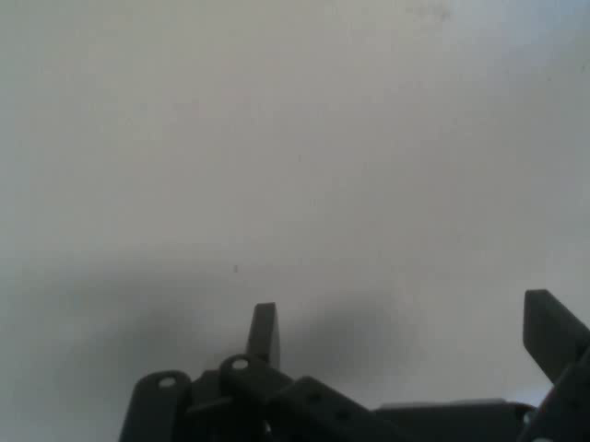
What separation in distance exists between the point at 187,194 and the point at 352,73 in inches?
3.99

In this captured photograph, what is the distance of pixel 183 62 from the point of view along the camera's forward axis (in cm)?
26.6

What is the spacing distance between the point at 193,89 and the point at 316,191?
78 millimetres

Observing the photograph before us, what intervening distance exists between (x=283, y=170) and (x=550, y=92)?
0.462 feet

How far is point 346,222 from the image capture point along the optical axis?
0.29m

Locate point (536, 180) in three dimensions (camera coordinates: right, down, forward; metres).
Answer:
(0.126, -0.021, 0.293)

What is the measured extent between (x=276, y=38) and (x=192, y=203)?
0.09 m

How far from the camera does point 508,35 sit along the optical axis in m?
0.28

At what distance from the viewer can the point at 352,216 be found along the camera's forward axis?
0.29 meters

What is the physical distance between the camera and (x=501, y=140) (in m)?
0.29

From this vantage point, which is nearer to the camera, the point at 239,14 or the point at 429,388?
the point at 239,14

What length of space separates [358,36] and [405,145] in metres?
0.06

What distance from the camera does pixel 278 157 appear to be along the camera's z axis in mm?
279

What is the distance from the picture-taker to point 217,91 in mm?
270

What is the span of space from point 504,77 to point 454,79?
0.03 meters

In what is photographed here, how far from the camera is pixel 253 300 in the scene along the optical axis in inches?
11.37

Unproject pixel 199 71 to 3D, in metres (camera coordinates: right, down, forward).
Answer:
(-0.046, -0.071, 0.268)

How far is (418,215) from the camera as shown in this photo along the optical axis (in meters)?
0.29

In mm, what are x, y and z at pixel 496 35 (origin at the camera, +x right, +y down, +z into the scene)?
(99, -91, 278)
